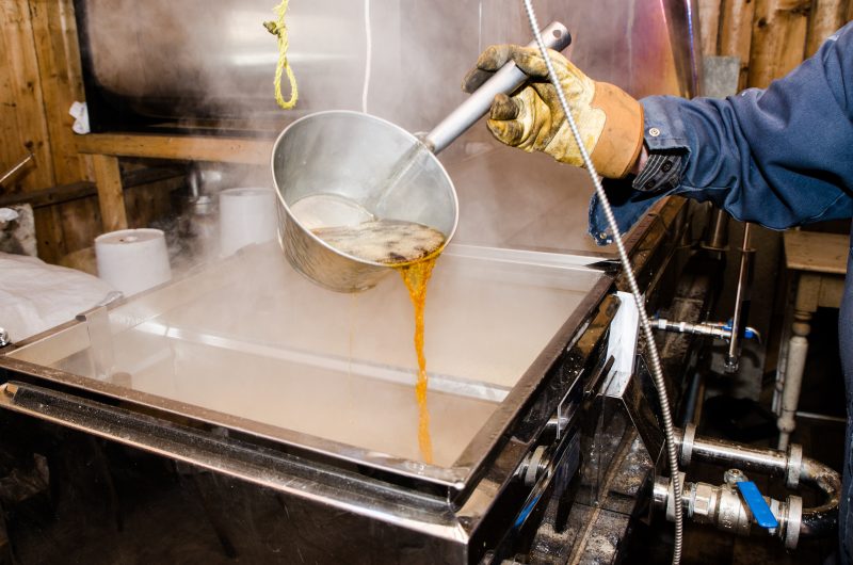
[INFO] depth of the metal rod at (740, 303): 1.373 m
[INFO] camera range gap the wooden plank at (179, 148) over the metal saucepan at (370, 178): 0.752 m
[INFO] sensor-to-metal pipe fitting at (774, 467) distance: 1.055 m
[INFO] direct distance the tan glove cuff at (616, 131)–the leather work glove at (549, 119): 0.077 m
[INFO] real distance the metal pipe fitting at (774, 467) to the wooden plank at (179, 148): 1.245 m
